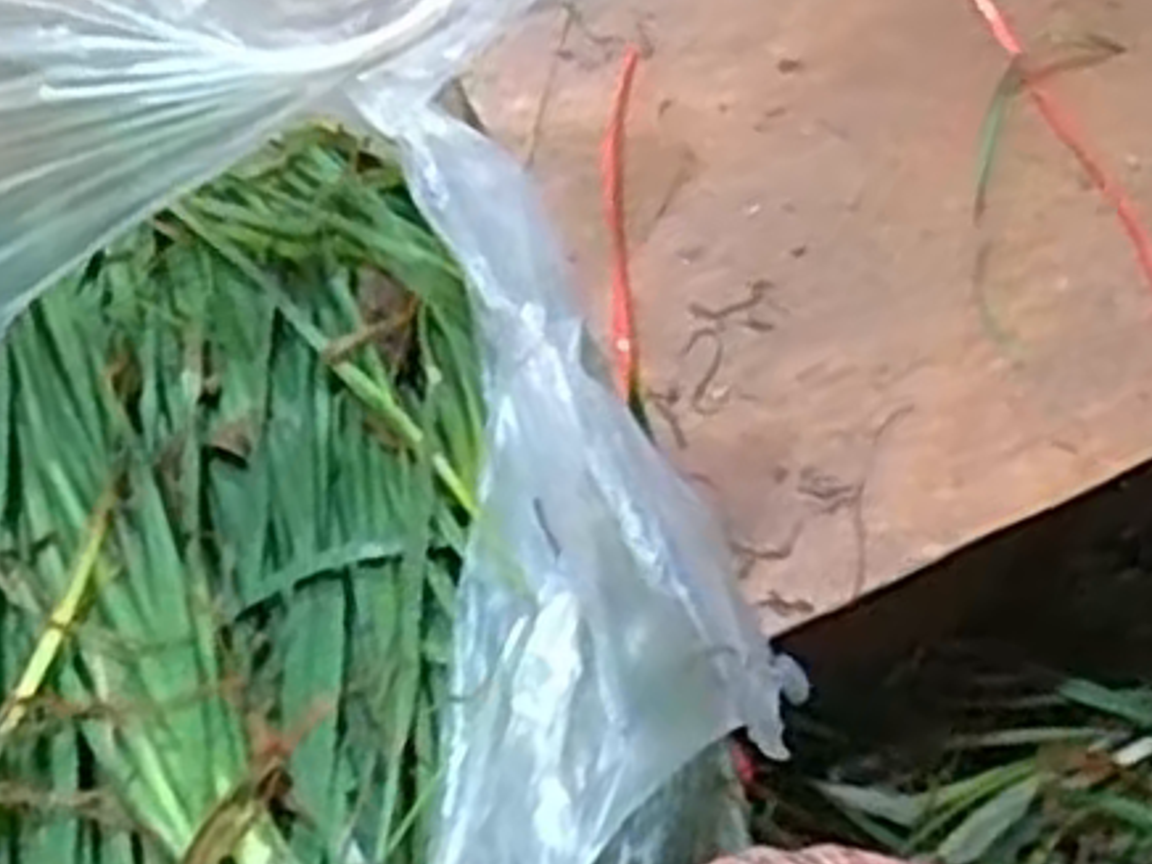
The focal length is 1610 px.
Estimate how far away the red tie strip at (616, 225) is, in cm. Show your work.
Edges: (625, 49), (623, 400)
Real span ~ 15.2 cm
Apparent span = sqrt((625 - 623)**2 + (400 - 49)**2) = 351 px
Depth = focal length * real span / apparent span = 1610 * 15.2 / 351 = 69.7 cm
